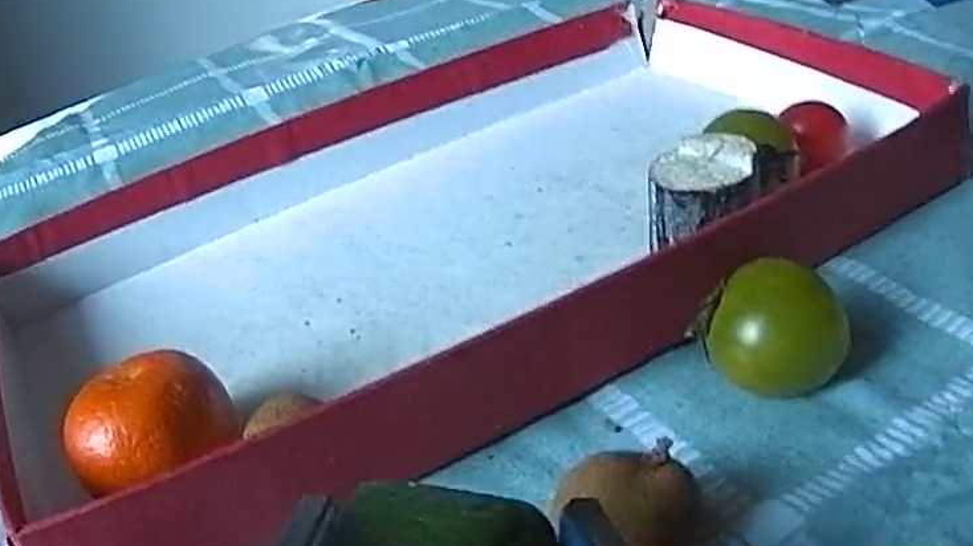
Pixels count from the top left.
- Would it be wrong to say the green fruit @ column 773, row 327 is in the left half of the picture?
A: no B: yes
- B
- If the green fruit @ column 773, row 327 were shoved to the right across the picture, would it head toward the middle or the edge?
A: the middle B: the edge
- B
